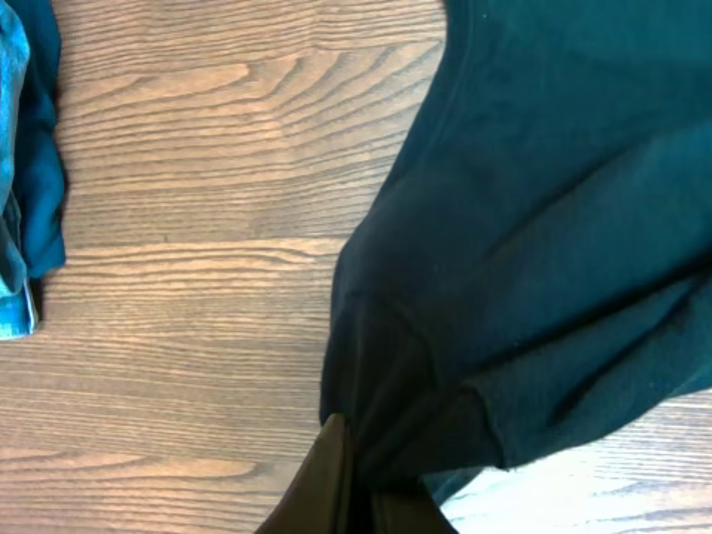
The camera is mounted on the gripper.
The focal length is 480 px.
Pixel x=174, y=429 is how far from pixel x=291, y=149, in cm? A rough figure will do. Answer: Roughly 22 cm.
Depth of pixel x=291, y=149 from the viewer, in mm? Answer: I'd estimate 330 mm.
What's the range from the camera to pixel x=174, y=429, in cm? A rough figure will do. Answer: Its depth is about 36 cm.
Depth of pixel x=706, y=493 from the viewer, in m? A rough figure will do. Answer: Depth: 0.29 m.
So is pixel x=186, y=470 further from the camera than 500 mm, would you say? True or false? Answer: False.
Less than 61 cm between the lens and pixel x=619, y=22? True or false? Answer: True.
